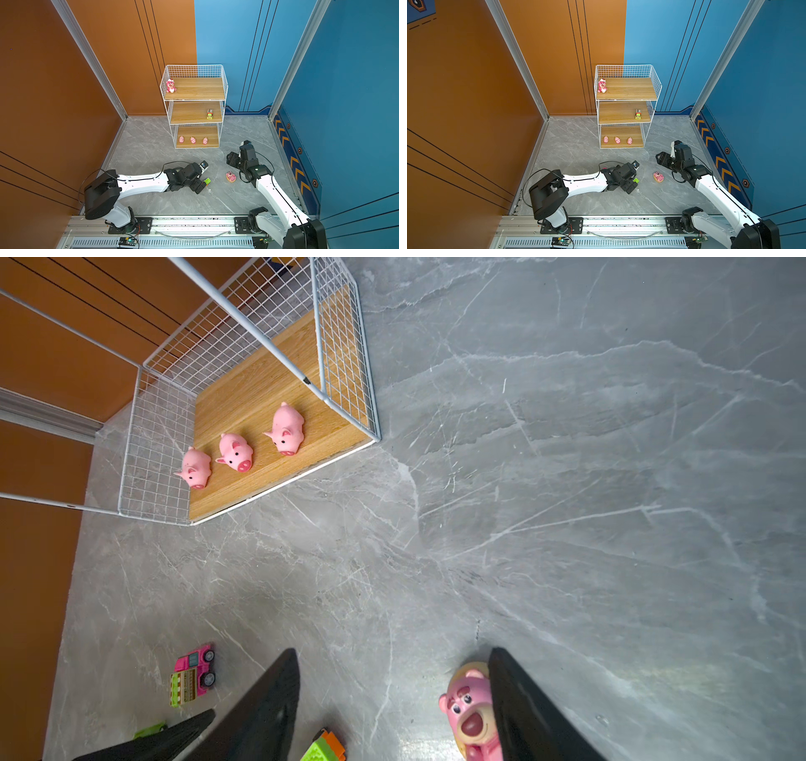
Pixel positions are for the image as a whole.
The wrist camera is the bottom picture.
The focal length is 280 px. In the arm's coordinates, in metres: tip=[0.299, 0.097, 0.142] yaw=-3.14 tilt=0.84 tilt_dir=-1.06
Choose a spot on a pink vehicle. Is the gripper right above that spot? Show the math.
Pink vehicle: pixel (194, 674)
Spot straight below the gripper: (475, 614)
Gap right in the image ~ -0.298 m
Gap up in the image ~ -0.070 m
Image right, in the arm's axes = (cos(yaw), sin(yaw)) = (cos(-3.14), sin(-3.14)) = (-1.000, -0.002)
Image up, in the arm's axes = (-sin(yaw), cos(yaw)) = (0.002, -1.000)
Move = gap right * image right + gap up * image up = -0.298 * (-1.000, -0.002) + (-0.070) * (0.002, -1.000) = (0.298, 0.071) m
New position = tip + move = (0.299, 0.097) + (0.298, 0.071) = (0.597, 0.168) m
Length of the move = sqrt(0.298**2 + 0.071**2) = 0.306 m
Lined up (within 0.02 m)? 0.306 >= 0.02, so no
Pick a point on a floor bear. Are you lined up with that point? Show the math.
Floor bear: pixel (468, 711)
Spot straight below the gripper: (475, 614)
Gap right in the image ~ 0.000 m
Gap up in the image ~ -0.046 m
Image right, in the arm's axes = (cos(yaw), sin(yaw)) = (cos(-3.14), sin(-3.14)) = (-1.000, -0.002)
Image up, in the arm's axes = (-sin(yaw), cos(yaw)) = (0.002, -1.000)
Move = gap right * image right + gap up * image up = 0.000 * (-1.000, -0.002) + (-0.046) * (0.002, -1.000) = (0.000, 0.046) m
New position = tip + move = (0.299, 0.097) + (0.000, 0.046) = (0.299, 0.143) m
Length of the move = sqrt(0.000**2 + 0.046**2) = 0.046 m
Lined up (within 0.02 m)? 0.046 >= 0.02, so no
